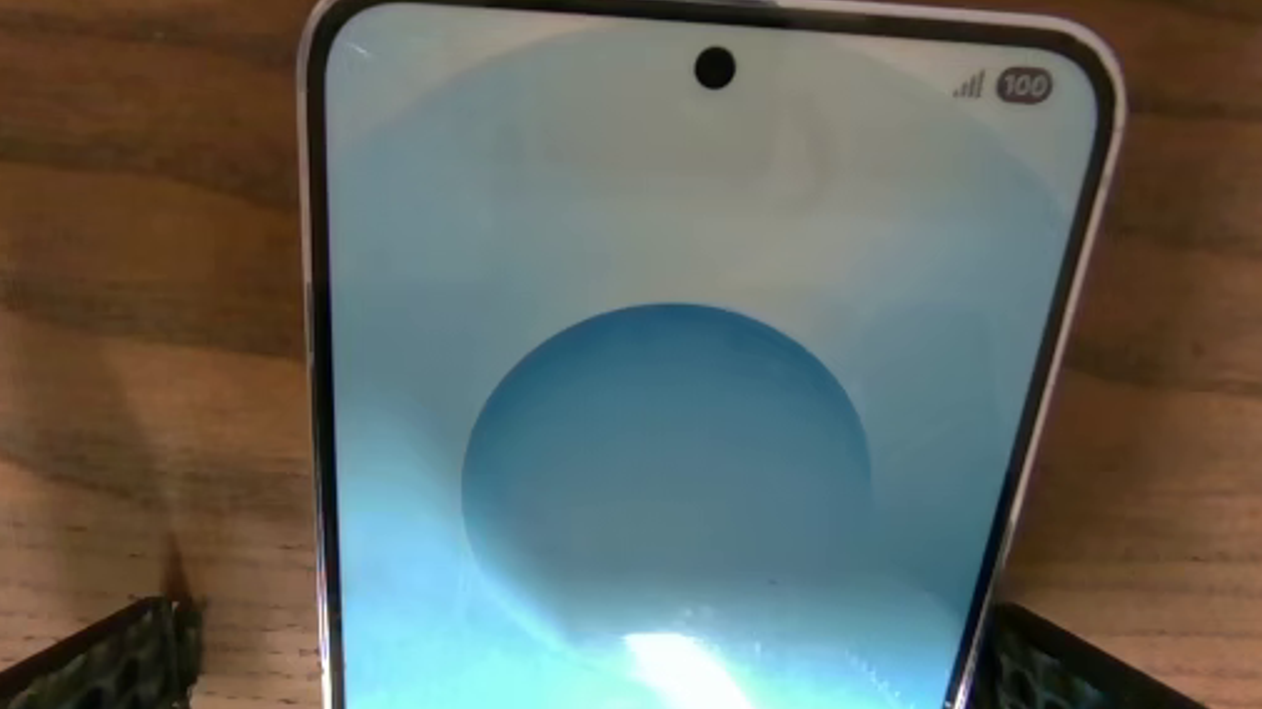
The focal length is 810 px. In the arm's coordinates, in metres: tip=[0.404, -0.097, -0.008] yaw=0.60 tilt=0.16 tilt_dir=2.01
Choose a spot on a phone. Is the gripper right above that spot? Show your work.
Phone: pixel (704, 415)
Where the gripper would land: (564, 650)
Gap right in the image ≈ 0.014 m
Gap up in the image ≈ 0.031 m
Image right, in the arm's axes = (cos(yaw), sin(yaw)) = (cos(0.60), sin(0.60)) = (0.825, 0.565)
Image up, in the arm's axes = (-sin(yaw), cos(yaw)) = (-0.565, 0.825)
Move = gap right × image right + gap up × image up = 0.014 × (0.825, 0.565) + 0.031 × (-0.565, 0.825) = (-0.006, 0.033) m
New position = tip + move = (0.404, -0.097) + (-0.006, 0.033) = (0.398, -0.064) m
Distance to move = √((-0.006)² + 0.033²) = 0.034 m
Lined up (within 0.02 m)? 0.034 ≥ 0.02, so no
